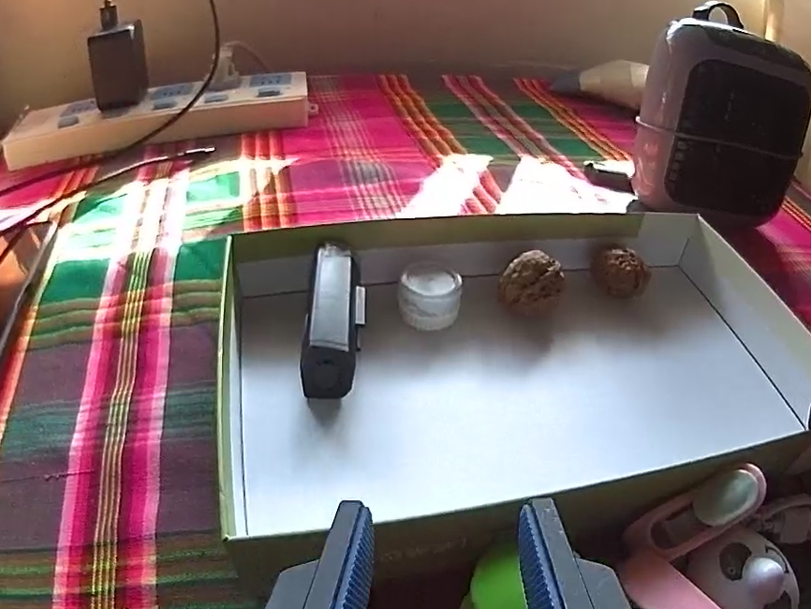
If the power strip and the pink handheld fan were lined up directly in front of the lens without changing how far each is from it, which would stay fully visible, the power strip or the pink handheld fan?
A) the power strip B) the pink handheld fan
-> B) the pink handheld fan
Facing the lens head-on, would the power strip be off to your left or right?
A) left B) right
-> B) right
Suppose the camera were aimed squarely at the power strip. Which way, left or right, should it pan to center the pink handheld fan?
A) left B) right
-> B) right
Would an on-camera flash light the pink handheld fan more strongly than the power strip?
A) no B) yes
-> B) yes
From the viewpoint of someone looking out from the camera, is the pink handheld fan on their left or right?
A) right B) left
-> A) right
